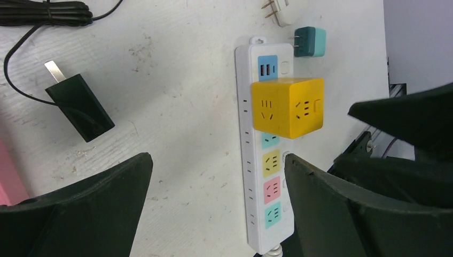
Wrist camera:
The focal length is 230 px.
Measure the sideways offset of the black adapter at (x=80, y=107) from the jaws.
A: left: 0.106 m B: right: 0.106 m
A
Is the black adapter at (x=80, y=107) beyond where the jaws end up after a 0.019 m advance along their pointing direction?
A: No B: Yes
B
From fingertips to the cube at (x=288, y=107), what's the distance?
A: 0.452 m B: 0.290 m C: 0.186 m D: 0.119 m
D
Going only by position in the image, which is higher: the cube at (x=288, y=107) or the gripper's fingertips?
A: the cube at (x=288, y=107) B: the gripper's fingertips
A
